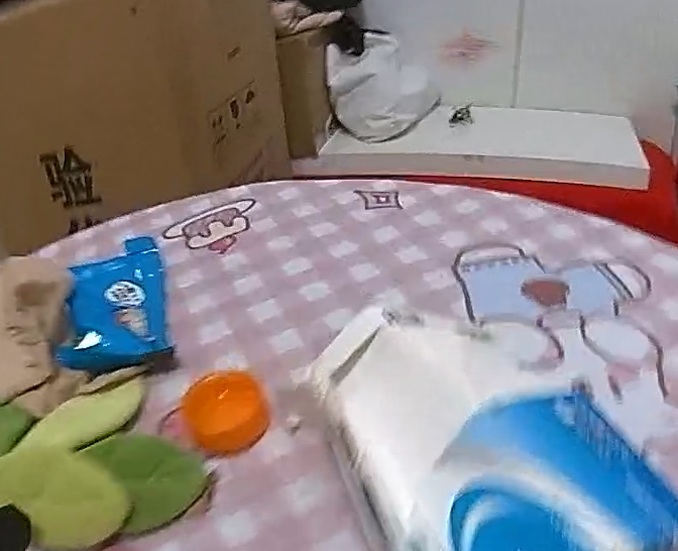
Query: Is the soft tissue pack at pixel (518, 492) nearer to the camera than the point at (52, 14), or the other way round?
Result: It's the soft tissue pack at pixel (518, 492).
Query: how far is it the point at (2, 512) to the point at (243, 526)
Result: Roughly 3.0 in.
